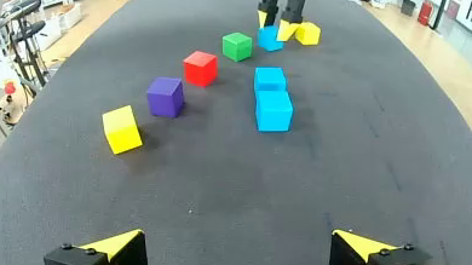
Question: Answer farther or closer: relative to the camera, which way must the yellow cube @ <120, 124> move to reach the green cube @ <237, 45>?
Answer: farther

Question: Check this for me: is the red cube @ <200, 65> narrower than 2.8 centimeters?
Answer: no

Question: In the wrist camera image, does the purple cube @ <165, 92> need to be moved right or left to be at the green cube @ <237, 45>?
Answer: right

Question: Locate the green cube @ <237, 45> first; is the yellow cube @ <120, 124> on its left or right side in the image?
Answer: left

Question: left or right: which way does the red cube @ <200, 65> go to reach the yellow cube @ <120, 124>?
Answer: left

